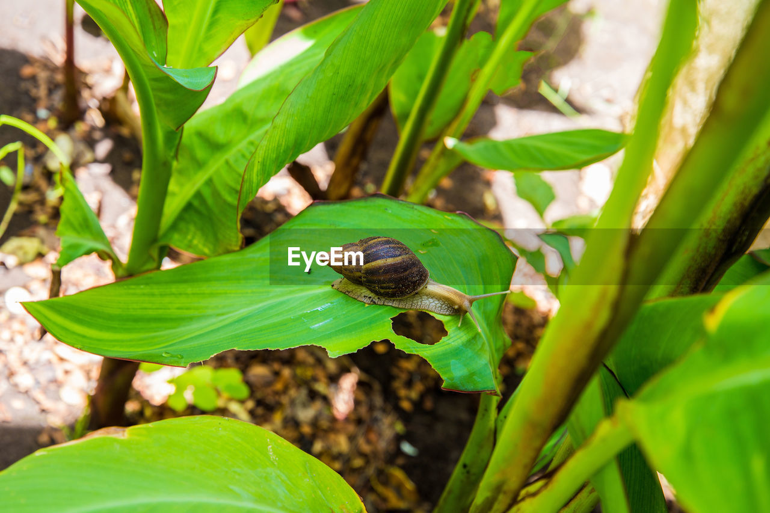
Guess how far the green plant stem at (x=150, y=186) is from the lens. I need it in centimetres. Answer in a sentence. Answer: The distance between the lens and the green plant stem at (x=150, y=186) is 30.4 centimetres.
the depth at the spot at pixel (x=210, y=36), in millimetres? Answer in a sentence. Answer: The z-distance from the camera to the spot at pixel (x=210, y=36) is 294 millimetres.
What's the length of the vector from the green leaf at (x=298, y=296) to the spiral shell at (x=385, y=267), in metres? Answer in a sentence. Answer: The distance from the green leaf at (x=298, y=296) to the spiral shell at (x=385, y=267) is 0.046 metres.
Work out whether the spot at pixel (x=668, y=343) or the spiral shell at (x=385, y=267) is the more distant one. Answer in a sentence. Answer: Given the spot at pixel (x=668, y=343) and the spiral shell at (x=385, y=267), the farther one from the lens is the spiral shell at (x=385, y=267).
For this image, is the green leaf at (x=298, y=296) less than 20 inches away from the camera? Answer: yes
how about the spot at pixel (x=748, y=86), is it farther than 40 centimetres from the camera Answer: no
